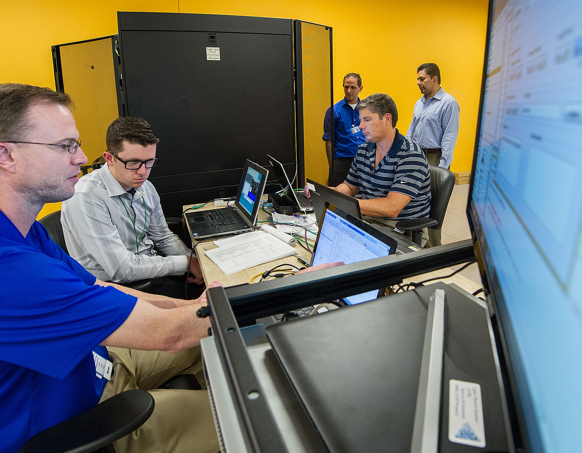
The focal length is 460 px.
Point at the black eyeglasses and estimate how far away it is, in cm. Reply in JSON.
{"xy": [68, 145], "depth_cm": 110.9}
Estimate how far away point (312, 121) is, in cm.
263.9
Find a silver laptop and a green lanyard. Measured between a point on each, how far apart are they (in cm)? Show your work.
Silver laptop: pixel (234, 213), depth ≈ 210.7 cm
Green lanyard: pixel (134, 223), depth ≈ 177.6 cm
Gap across the image ≈ 34.9 cm
Depth gap = 210.7 − 177.6 = 33.1 cm
Total distance = √(gap across the image² + depth gap²) = √(34.9² + 33.1²) = 48.1 cm
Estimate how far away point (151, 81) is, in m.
2.22
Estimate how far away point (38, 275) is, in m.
0.88
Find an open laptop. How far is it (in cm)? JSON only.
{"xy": [345, 250], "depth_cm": 110.6}
